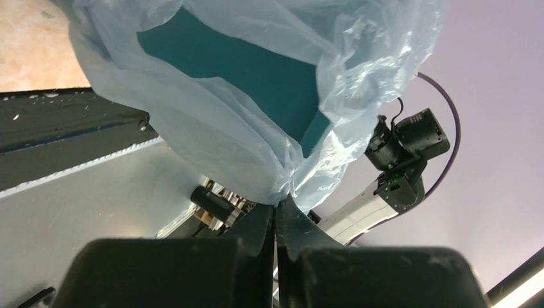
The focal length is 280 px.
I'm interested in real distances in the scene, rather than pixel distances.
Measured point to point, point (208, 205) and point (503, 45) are 90 cm apart.
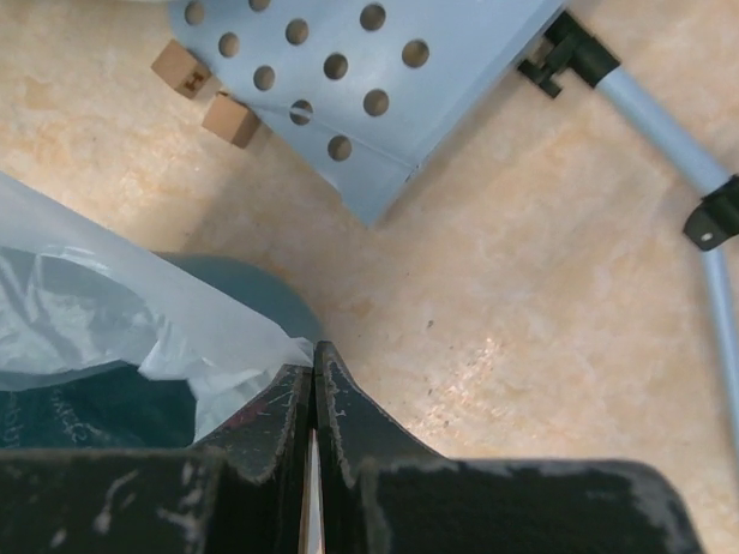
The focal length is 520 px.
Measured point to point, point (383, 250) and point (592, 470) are 40 cm apart.
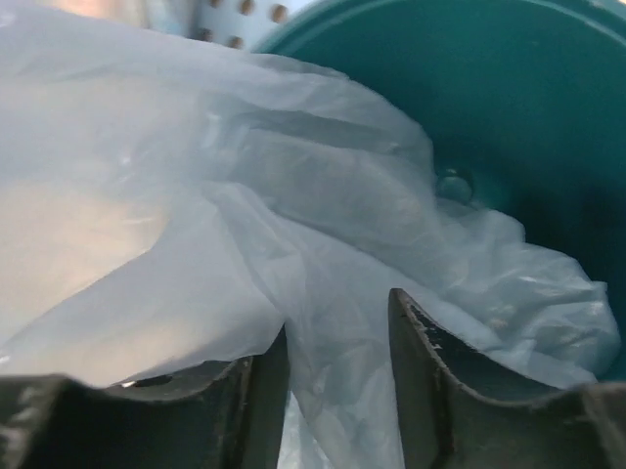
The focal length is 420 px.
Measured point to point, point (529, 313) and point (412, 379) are 11 cm apart.
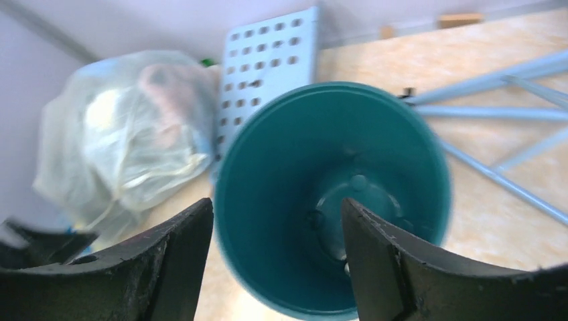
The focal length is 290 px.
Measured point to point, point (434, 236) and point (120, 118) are 53 cm apart.
